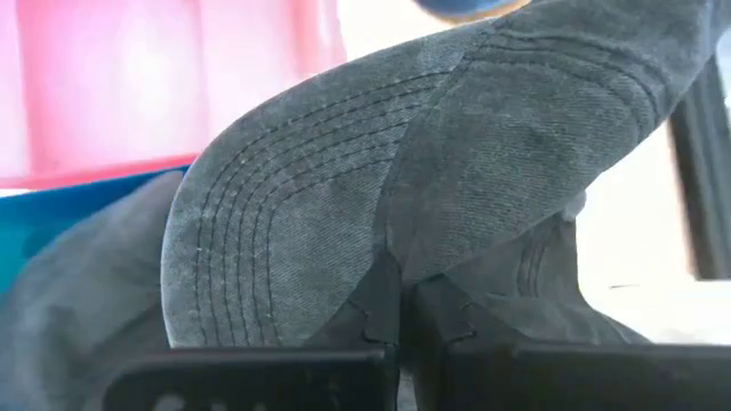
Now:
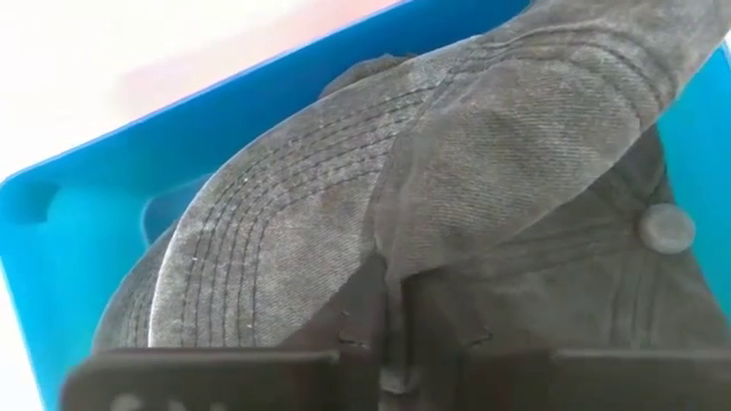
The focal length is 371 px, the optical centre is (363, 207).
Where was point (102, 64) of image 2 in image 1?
[19, 138]
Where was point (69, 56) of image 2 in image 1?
out of view
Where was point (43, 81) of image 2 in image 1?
out of view
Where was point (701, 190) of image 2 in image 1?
hidden
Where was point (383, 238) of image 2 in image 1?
moved
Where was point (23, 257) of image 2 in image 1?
out of view
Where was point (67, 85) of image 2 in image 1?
out of view
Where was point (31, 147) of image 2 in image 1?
out of view
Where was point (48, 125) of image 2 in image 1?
out of view
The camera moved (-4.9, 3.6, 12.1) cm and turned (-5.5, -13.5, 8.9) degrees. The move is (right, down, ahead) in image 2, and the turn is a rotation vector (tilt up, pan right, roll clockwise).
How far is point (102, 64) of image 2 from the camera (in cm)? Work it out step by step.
Match in image 1: (19, 138)
Lens distortion: small
With the camera's turn undone = (19, 138) rotated by (5.5, 13.5, -8.9) degrees = (143, 155)
Disparity in y = 155 - 64 = 91 px
Pixels from centre = 155 - 207 = -52 px
Depth = (focal length · move down - pixels from centre · move ahead) / disparity = (371 · 3.6 - (-52) · 12.1) / 91 = (1335.6 - (-629.2)) / 91 = 1964.8 / 91 = 21.6 cm
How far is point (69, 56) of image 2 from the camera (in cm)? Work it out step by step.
Match in image 1: out of view, so can't triangulate
Depth by eye ≈ 21.2 cm
